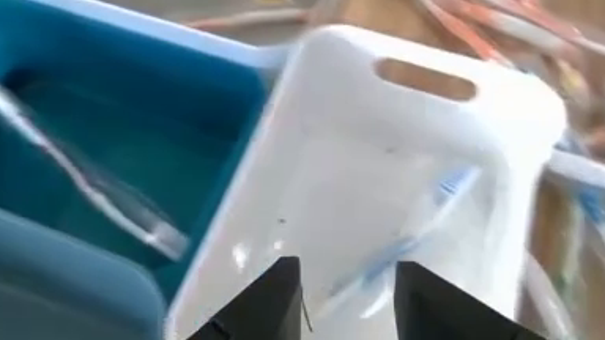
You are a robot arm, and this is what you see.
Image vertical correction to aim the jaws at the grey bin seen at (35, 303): Down
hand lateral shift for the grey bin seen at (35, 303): 15.3 cm to the left
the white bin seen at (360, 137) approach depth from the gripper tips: 22.5 cm
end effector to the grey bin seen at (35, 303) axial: 13.9 cm
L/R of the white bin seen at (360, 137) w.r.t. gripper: Right
